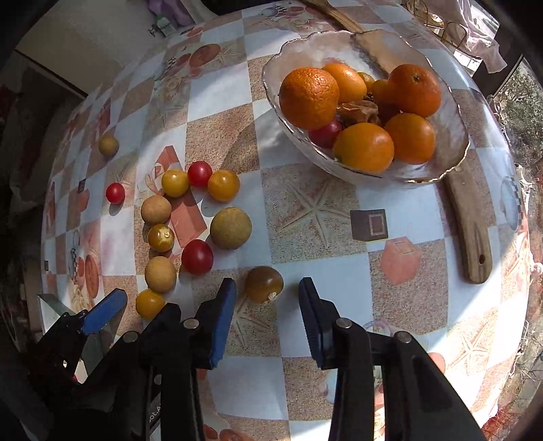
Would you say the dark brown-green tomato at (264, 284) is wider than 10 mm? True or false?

True

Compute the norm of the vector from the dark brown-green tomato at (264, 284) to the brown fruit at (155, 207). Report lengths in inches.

3.8

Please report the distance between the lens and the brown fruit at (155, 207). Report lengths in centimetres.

13.9

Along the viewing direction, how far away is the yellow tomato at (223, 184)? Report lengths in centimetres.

13.0

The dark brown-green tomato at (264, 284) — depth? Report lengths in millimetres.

114

